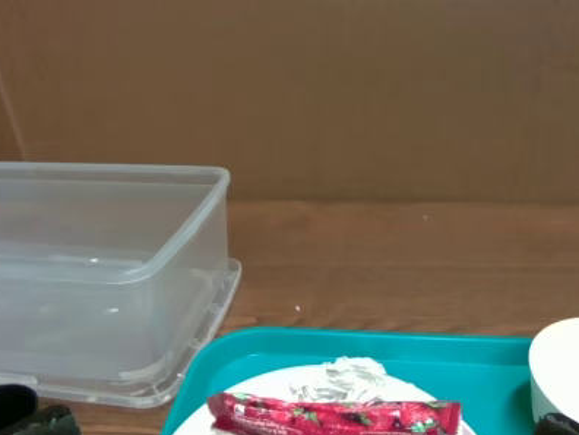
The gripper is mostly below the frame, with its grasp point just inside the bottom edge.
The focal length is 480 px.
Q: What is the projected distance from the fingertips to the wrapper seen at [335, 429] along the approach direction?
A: Roughly 109 mm
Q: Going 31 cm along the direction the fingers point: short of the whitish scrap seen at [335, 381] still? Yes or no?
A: No
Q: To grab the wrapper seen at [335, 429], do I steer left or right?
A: Right
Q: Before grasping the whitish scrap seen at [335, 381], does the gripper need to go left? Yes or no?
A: No
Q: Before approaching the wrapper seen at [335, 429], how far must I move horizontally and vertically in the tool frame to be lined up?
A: 14 mm right and 110 mm down
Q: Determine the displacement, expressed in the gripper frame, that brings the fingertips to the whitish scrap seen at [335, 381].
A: 17 mm right, 115 mm down and 153 mm forward
